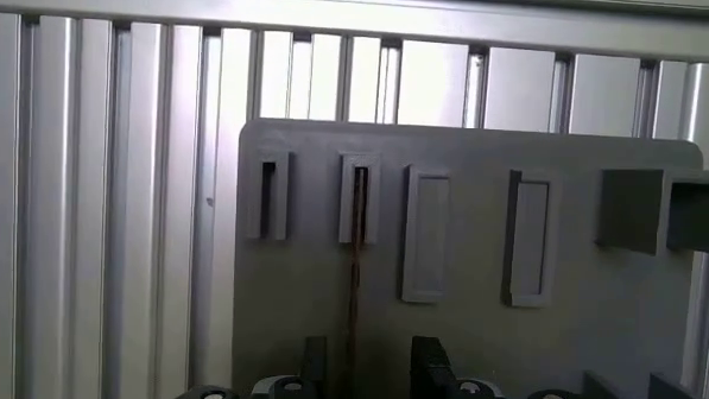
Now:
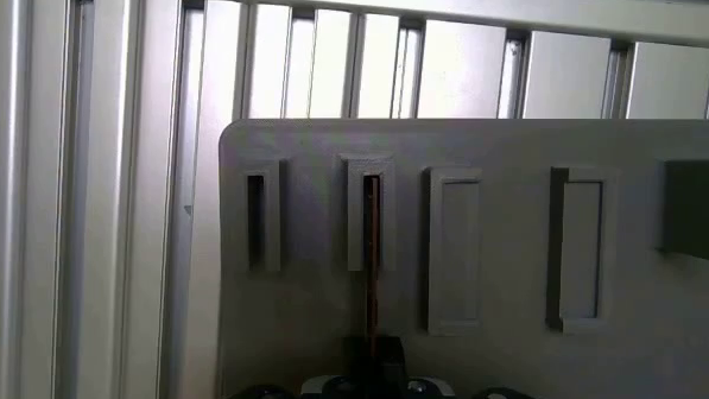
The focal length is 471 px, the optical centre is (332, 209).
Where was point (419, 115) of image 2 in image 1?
[400, 120]
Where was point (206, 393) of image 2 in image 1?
[226, 356]
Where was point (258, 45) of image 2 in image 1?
[265, 65]
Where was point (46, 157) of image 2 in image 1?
[93, 160]
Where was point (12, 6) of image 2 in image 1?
[65, 37]
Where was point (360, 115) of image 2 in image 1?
[351, 119]
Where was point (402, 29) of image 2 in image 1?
[383, 48]
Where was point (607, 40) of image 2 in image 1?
[552, 54]
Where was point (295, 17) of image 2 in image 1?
[295, 40]
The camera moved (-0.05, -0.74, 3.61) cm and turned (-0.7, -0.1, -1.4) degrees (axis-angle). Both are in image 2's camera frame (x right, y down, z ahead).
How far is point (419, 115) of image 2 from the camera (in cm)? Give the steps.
Same point in image 1: (400, 120)
Lens distortion: small
Corrected for the turn = (400, 120) rotated by (0.7, 0.1, 1.4) degrees = (403, 116)
Shift in x = 403 - 419 = -16 px
Pixels from centre = 403 - 332 = 71 px
Depth = (focal length · move right - pixels from centre · move ahead) / shift = (471 · (-0.05) - 71 · 3.61) / (-16) = (-23.55 - 256.31) / (-16) = -279.86 / (-16) = 17.5 cm
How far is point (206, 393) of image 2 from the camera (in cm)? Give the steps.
Same point in image 1: (226, 356)
Lens distortion: small
Corrected for the turn = (226, 356) rotated by (0.7, 0.1, 1.4) degrees = (224, 347)
Shift in y = 347 - 393 = -46 px
Pixels from centre = 347 - 209 = 138 px
Depth = (focal length · move down - pixels from centre · move ahead) / shift = (471 · (-0.74) - 138 · 3.61) / (-46) = (-348.54 - 498.18) / (-46) = -846.72 / (-46) = 18.4 cm
